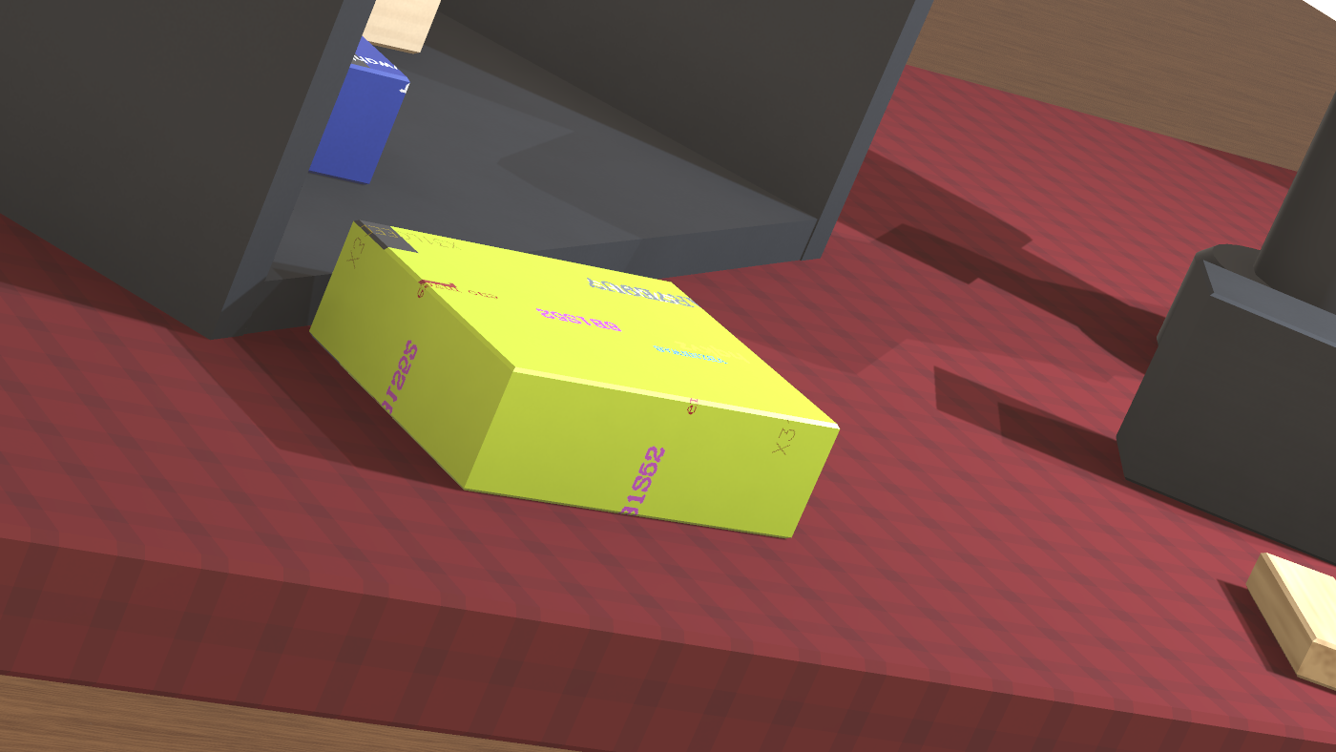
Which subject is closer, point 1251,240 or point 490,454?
point 490,454

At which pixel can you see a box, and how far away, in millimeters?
(571,383), 807 millimeters

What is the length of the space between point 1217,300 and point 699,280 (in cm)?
13.7

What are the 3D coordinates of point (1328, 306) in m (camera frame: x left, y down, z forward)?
(-0.192, -0.020, 1.129)

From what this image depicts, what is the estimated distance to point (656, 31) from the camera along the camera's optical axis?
110.9cm

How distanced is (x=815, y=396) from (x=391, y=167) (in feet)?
0.394

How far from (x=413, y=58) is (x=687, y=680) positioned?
0.334m

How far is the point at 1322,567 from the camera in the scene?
1015 millimetres

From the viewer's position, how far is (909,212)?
1203 millimetres

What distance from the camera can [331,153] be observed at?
93.0 centimetres

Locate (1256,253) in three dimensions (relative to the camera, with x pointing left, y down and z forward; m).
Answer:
(-0.178, -0.037, 1.175)

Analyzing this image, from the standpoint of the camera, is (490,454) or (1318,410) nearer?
(490,454)

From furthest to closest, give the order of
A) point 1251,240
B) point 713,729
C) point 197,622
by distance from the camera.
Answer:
point 1251,240 > point 713,729 > point 197,622

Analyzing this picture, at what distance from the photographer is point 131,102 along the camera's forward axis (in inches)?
32.86

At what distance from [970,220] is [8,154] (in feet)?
1.461

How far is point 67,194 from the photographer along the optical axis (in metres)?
0.844

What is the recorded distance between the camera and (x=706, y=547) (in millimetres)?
835

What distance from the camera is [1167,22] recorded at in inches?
246.38
